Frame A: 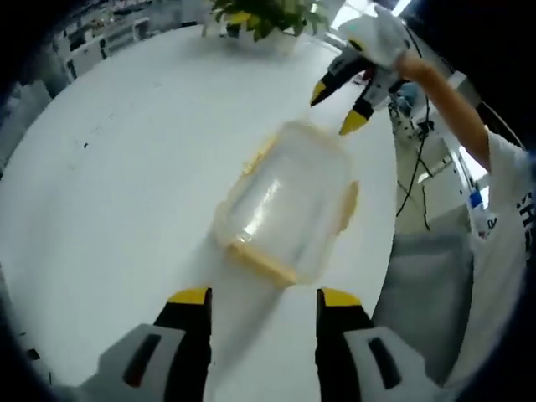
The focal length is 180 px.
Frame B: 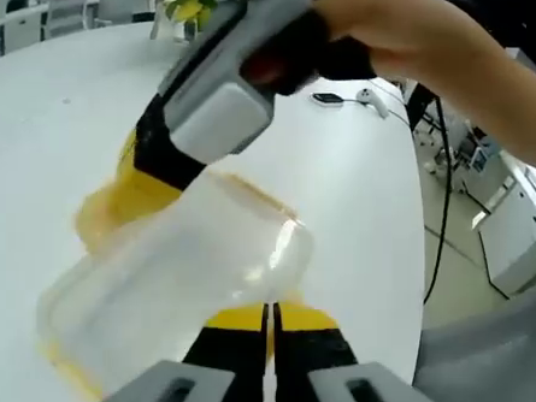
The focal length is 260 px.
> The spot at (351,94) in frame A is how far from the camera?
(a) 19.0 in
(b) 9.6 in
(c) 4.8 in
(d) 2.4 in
a
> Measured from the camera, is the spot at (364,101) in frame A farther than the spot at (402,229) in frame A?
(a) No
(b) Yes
a
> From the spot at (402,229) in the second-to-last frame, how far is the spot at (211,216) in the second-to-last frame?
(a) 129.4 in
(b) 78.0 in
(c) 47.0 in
b
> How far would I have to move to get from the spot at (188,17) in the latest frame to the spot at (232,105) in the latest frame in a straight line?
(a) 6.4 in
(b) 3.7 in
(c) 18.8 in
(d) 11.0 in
c
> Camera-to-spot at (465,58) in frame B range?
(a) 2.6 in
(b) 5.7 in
a
